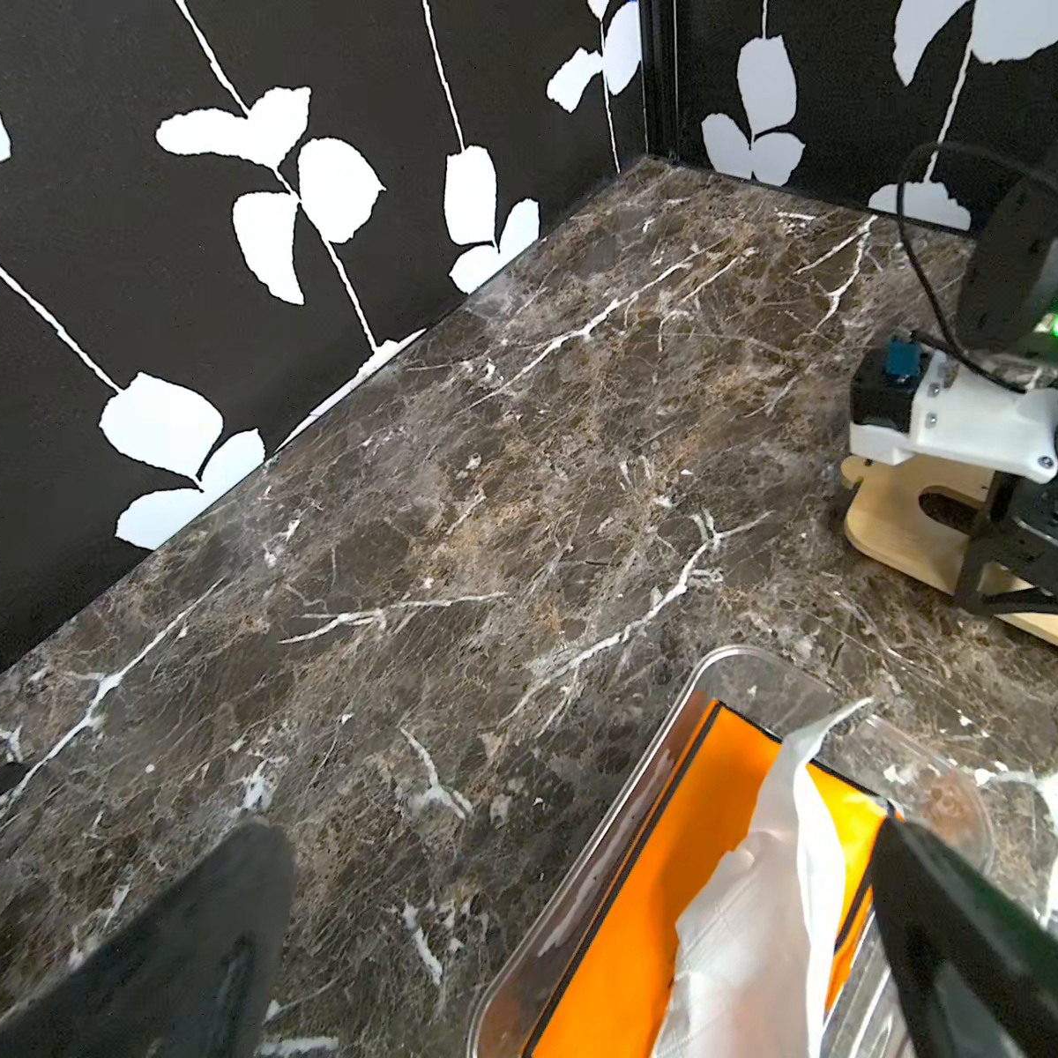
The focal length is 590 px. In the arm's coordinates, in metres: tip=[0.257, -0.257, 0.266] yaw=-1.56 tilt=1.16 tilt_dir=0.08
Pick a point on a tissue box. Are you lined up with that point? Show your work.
Tissue box: at (714, 838)
Spot straight below the gripper: (651, 950)
Offset right in the picture: about 0.028 m
Offset up in the picture: about 0.035 m
Picture right, in the arm's axes = (cos(yaw), sin(yaw)) = (cos(-1.56), sin(-1.56)) = (0.011, -1.000)
Picture up, in the arm's axes = (-sin(yaw), cos(yaw)) = (1.000, 0.011)
Move = offset right * picture right + offset up * picture up = 0.028 * (0.011, -1.000) + 0.035 * (1.000, 0.011) = (0.035, -0.028) m
Goal = tip + move = (0.257, -0.257) + (0.035, -0.028) = (0.292, -0.285) m
Distance to move = sqrt(0.035^2 + (-0.028)^2) = 0.045 m
Lined up (within 0.02 m)? 0.045 >= 0.02, so no
